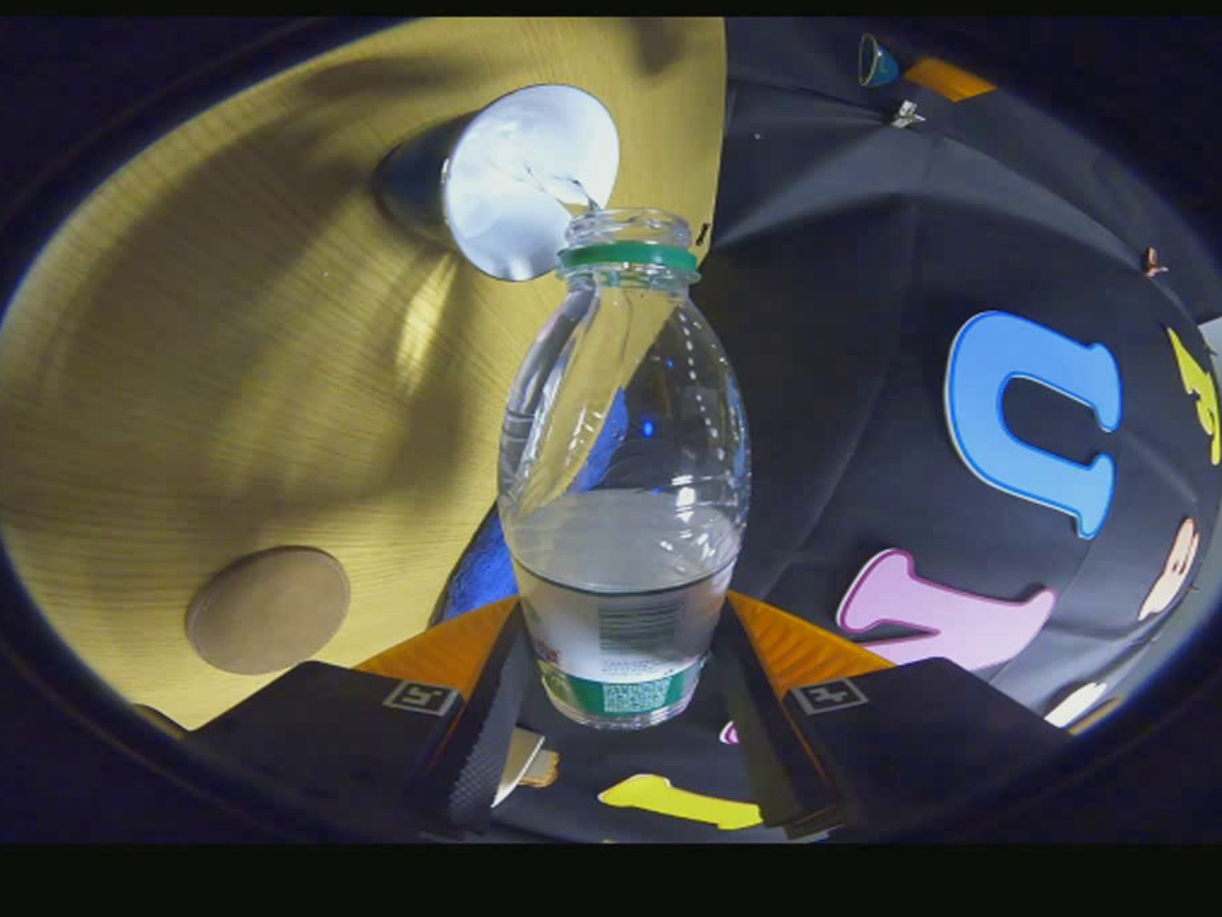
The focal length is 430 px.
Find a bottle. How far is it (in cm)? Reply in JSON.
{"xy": [623, 432], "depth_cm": 9.0}
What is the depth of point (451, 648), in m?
0.098
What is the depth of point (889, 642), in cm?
36.6
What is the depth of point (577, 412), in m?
0.090
